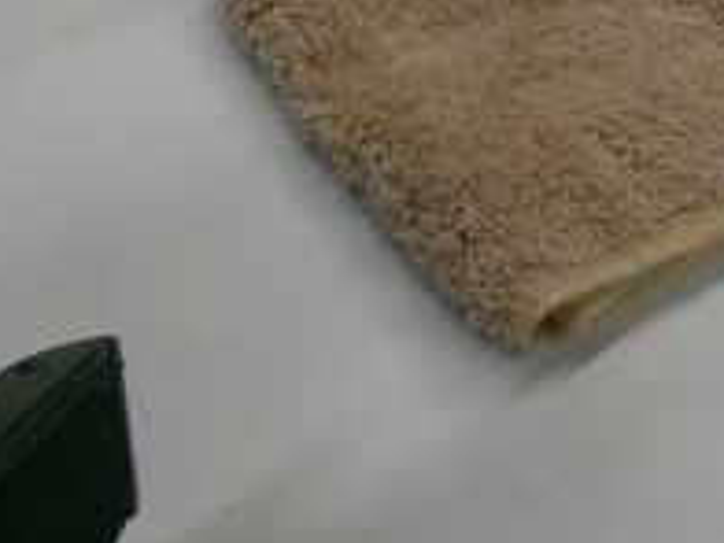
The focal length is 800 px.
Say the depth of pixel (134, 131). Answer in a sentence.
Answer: Seen from the camera, pixel (134, 131) lies at a depth of 0.18 m.
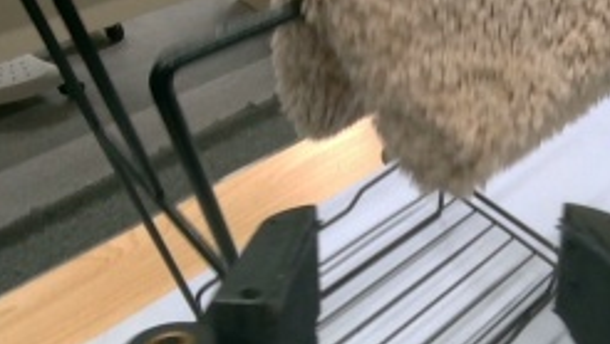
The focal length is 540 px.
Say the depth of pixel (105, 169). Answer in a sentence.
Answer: Seen from the camera, pixel (105, 169) lies at a depth of 1.48 m.
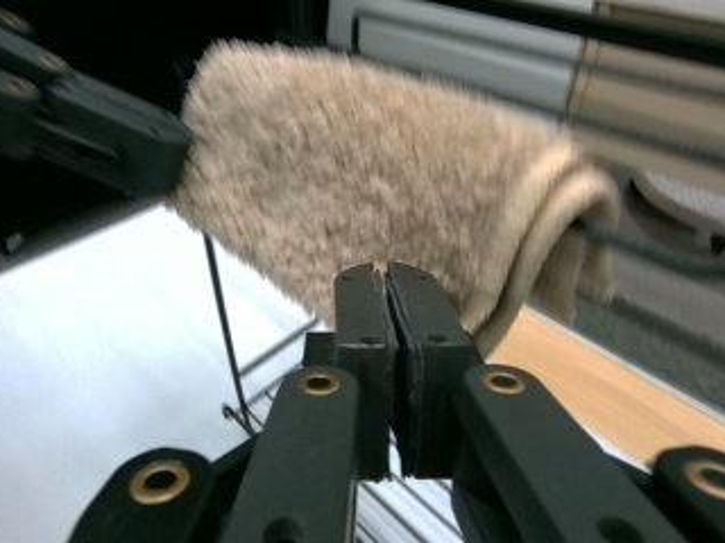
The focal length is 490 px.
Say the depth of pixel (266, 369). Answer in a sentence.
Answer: Seen from the camera, pixel (266, 369) lies at a depth of 0.40 m.
